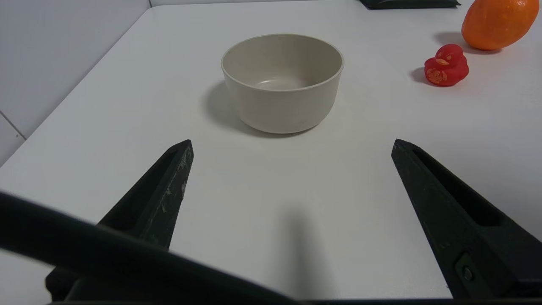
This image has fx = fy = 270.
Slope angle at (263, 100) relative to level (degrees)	85°
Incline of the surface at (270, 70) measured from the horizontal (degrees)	77°
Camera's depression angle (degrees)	46°
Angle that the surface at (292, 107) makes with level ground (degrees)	84°
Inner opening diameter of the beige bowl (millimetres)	105 mm
